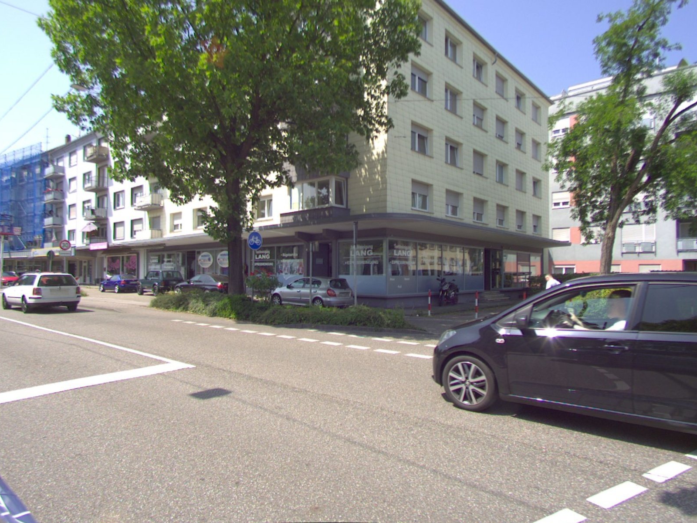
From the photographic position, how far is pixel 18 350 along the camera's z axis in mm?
8529

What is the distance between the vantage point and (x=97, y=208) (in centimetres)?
4263

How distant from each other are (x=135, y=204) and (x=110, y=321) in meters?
27.5

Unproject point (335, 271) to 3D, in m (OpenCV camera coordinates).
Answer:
(-0.81, 0.61, 26.19)

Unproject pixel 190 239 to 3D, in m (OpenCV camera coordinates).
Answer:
(-10.11, -1.33, 27.34)

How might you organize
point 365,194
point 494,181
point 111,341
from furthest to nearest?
point 494,181, point 365,194, point 111,341

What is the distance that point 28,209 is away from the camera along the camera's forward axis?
53.9 metres

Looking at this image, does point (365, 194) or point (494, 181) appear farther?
point (494, 181)

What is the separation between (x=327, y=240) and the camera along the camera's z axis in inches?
826

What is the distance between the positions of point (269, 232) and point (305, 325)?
10534 mm

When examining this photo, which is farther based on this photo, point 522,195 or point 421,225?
point 522,195

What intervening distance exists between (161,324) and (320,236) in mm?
9911

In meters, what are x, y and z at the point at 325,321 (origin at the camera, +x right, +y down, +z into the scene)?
(-0.66, 1.65, 12.25)

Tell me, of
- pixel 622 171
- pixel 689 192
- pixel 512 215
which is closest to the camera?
pixel 689 192

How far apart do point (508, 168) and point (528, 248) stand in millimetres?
5845

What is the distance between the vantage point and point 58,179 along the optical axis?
47957 millimetres

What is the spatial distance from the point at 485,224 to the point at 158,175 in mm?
19313

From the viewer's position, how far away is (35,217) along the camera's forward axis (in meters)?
50.8

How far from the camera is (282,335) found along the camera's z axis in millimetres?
11385

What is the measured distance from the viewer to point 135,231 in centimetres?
3796

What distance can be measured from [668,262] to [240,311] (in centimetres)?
4067

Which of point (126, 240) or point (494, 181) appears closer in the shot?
point (494, 181)

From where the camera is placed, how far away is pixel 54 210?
5038 centimetres
